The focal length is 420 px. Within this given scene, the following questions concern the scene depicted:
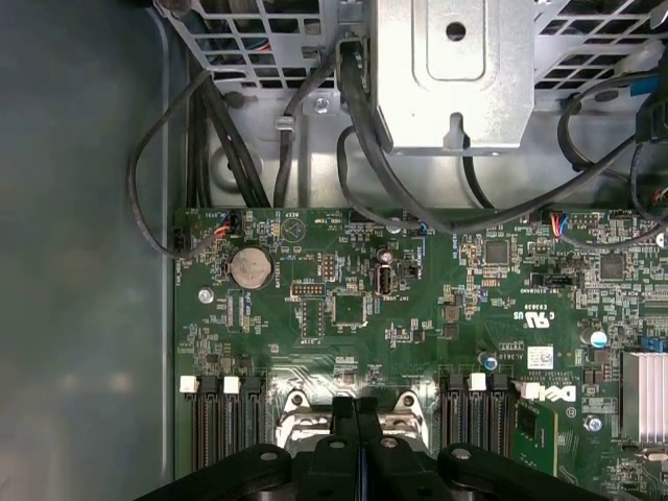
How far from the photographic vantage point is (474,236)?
20.8cm

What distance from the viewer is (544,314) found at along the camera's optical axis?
207 millimetres

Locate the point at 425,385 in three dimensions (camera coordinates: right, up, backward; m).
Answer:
(0.047, -0.065, -0.207)

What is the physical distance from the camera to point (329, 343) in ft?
0.682

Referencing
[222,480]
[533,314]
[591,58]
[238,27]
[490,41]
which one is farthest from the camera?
[533,314]

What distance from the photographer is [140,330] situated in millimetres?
180

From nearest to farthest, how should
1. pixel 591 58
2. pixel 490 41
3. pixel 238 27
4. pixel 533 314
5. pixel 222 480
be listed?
pixel 222 480
pixel 490 41
pixel 238 27
pixel 591 58
pixel 533 314

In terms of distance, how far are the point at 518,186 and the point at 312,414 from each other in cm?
16.0

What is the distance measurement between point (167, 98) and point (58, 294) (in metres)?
0.117

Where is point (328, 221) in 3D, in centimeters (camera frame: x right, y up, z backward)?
(-0.2, 1.7, -20.8)

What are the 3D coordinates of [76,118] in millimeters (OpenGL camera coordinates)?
(-84, 45, -136)

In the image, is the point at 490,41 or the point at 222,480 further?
the point at 490,41

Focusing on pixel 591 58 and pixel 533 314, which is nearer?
pixel 591 58

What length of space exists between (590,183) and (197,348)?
221 mm

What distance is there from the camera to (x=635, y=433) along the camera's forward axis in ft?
0.652

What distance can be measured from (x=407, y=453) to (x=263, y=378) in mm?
118

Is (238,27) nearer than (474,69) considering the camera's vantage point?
No

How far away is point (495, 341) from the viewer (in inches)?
8.15

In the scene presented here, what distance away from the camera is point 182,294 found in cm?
20.9

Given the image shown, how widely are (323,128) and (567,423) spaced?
197mm

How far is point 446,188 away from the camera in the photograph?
0.221 m

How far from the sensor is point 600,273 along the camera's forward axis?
0.206 meters

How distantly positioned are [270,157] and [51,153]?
117 mm
